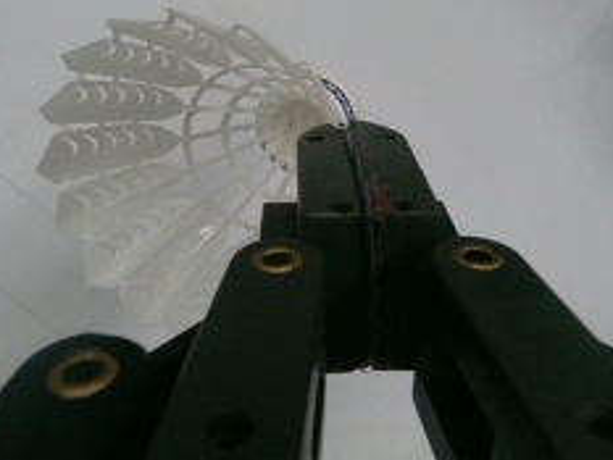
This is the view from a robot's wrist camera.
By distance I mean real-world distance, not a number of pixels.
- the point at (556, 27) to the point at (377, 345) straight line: 0.281 m.
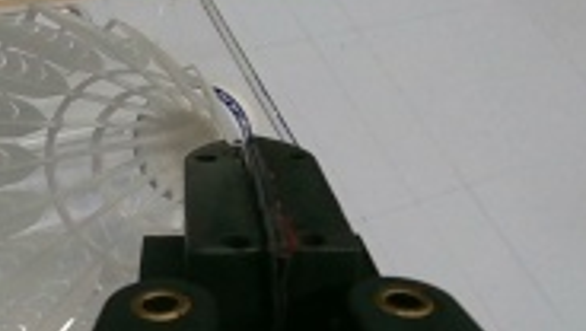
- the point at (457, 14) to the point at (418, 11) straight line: 0.025 m.
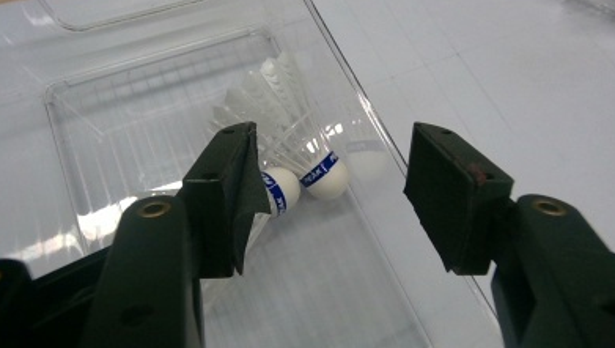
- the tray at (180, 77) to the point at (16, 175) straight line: 0.110 m.
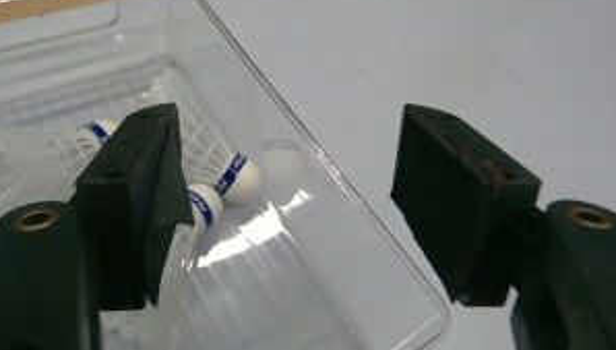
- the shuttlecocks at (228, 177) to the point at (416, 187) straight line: 0.149 m.
